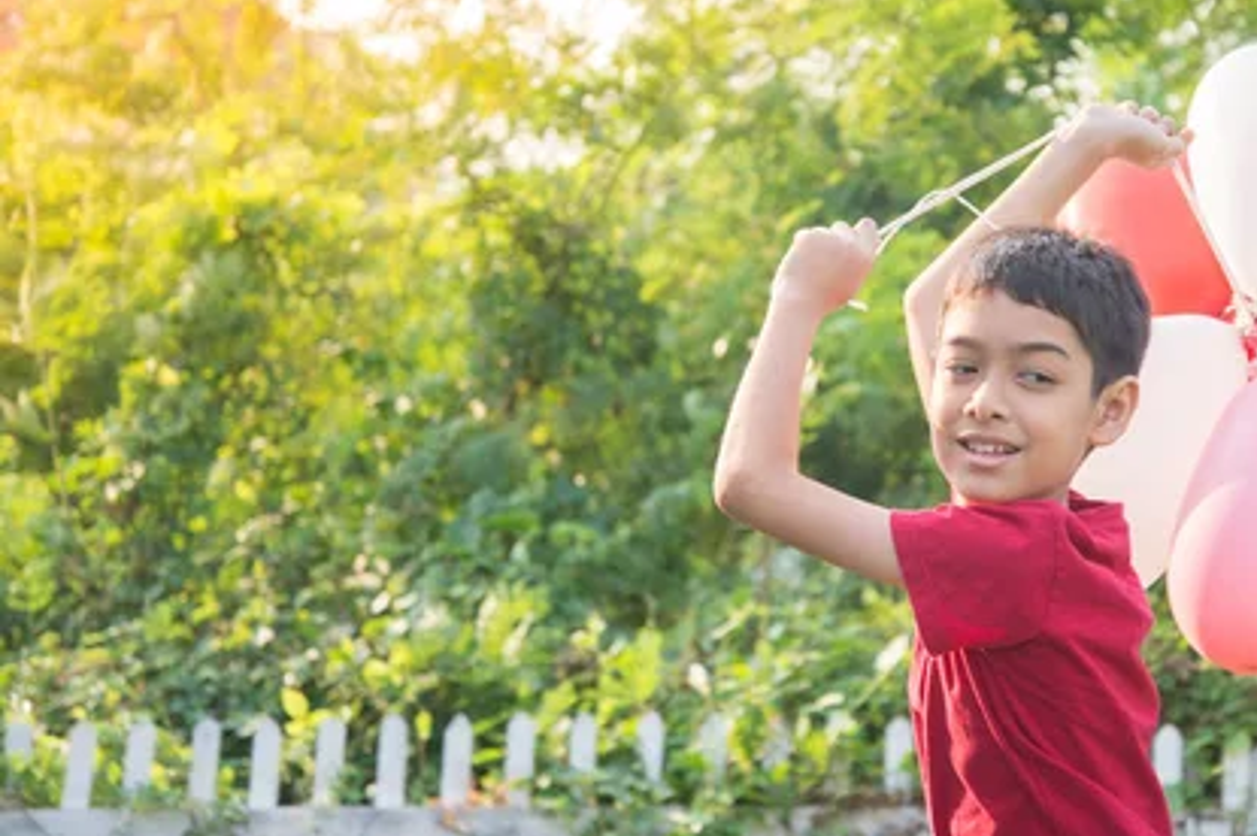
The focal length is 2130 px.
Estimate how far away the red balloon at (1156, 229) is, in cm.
274.0
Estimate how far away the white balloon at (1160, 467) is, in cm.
250.2
